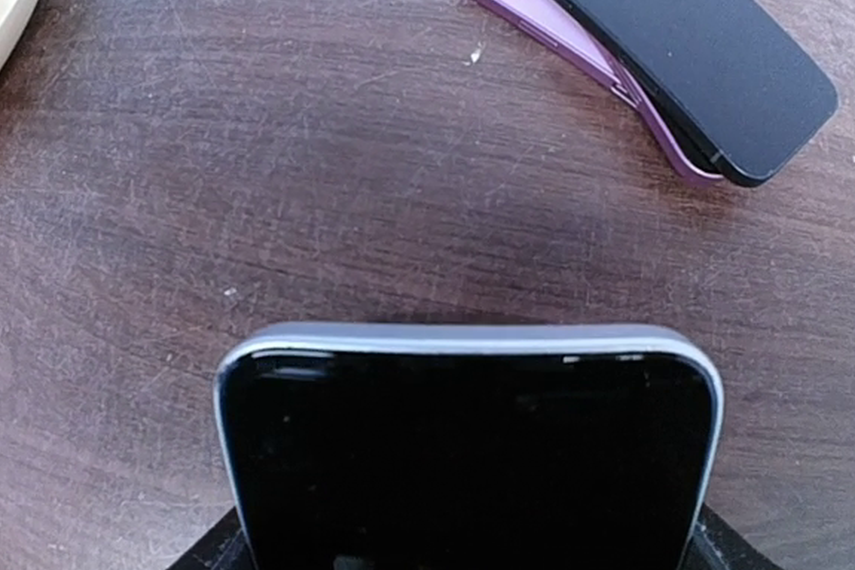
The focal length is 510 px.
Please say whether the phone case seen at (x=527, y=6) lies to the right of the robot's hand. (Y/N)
Y
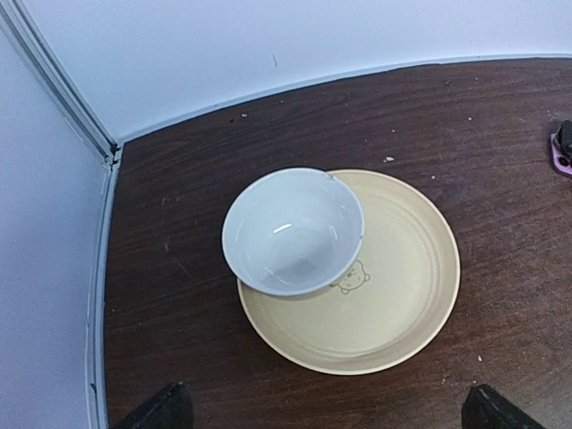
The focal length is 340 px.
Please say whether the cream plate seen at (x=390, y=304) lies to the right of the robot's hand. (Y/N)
Y
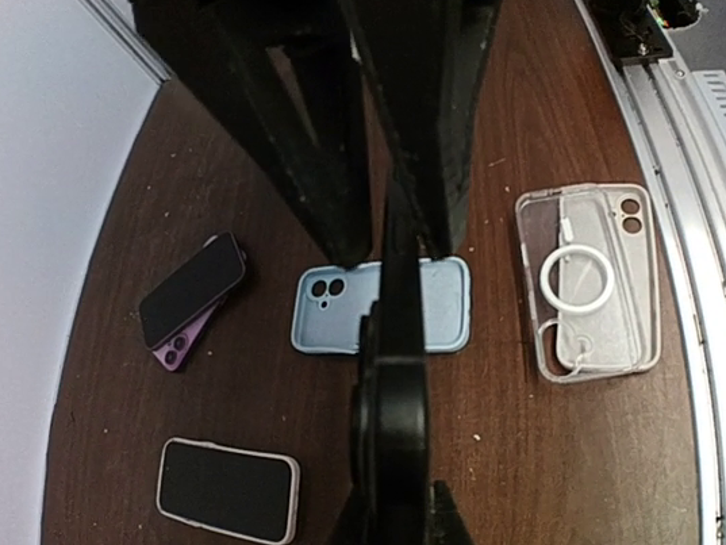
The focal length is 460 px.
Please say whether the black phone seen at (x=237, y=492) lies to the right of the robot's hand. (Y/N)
N
